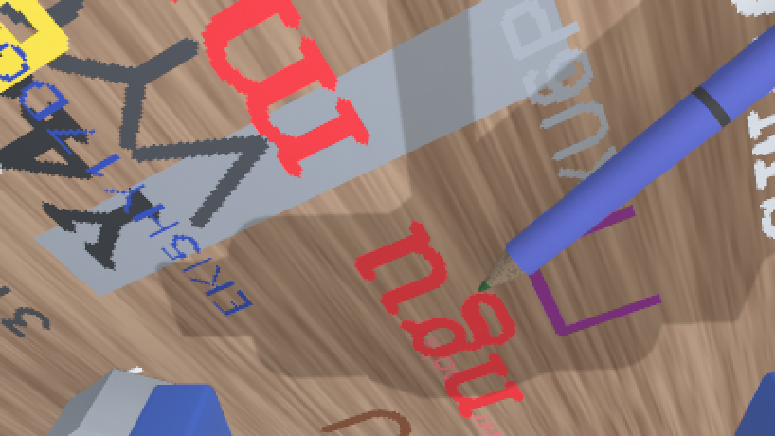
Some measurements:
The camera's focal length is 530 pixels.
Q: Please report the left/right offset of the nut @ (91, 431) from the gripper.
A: 9.6cm to the left
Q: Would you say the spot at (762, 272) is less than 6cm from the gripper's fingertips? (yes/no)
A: no
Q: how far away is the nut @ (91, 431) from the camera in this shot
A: 13.5cm
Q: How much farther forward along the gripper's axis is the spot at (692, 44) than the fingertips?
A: 4.2cm
